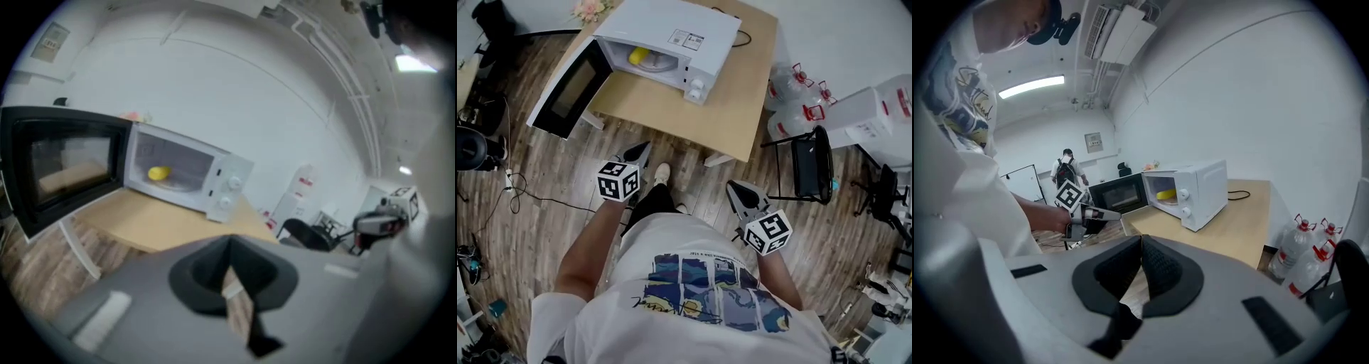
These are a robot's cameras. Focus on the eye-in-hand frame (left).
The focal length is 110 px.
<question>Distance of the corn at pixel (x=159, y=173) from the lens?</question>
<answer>35.7 centimetres</answer>
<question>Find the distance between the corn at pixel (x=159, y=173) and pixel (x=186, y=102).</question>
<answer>95.4 centimetres</answer>
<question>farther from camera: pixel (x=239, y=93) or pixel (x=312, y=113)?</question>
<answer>pixel (x=312, y=113)</answer>
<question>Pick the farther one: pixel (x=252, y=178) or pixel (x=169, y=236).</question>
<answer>pixel (x=252, y=178)</answer>
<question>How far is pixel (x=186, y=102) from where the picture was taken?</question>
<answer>89.5 centimetres</answer>
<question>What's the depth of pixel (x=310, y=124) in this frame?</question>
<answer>121.4 centimetres</answer>
